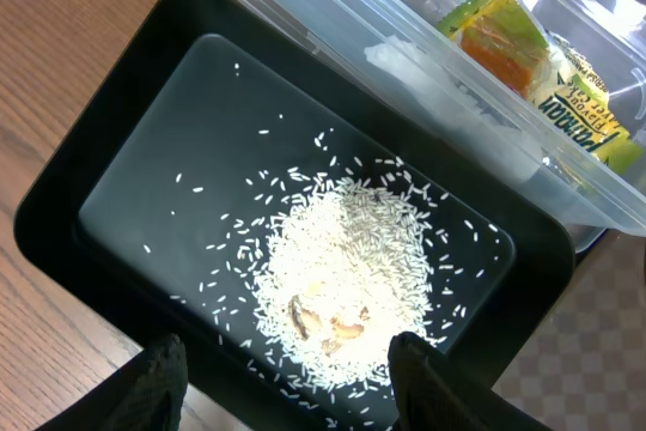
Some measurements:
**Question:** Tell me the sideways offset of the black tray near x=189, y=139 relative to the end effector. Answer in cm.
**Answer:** 6.1 left

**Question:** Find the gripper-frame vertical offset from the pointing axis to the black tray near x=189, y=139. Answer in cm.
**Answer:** 0.6 up

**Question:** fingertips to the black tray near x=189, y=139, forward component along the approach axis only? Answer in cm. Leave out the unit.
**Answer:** 17.9

